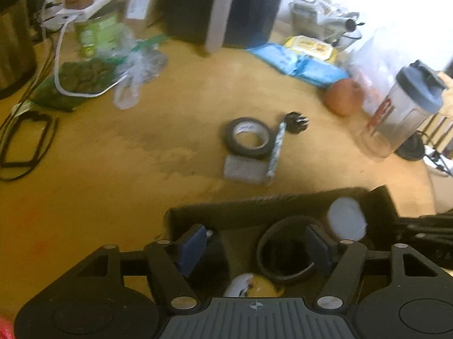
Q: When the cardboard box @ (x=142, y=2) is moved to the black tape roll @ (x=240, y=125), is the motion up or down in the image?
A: down
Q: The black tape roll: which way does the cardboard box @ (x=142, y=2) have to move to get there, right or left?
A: right
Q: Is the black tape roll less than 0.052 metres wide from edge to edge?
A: Nope.
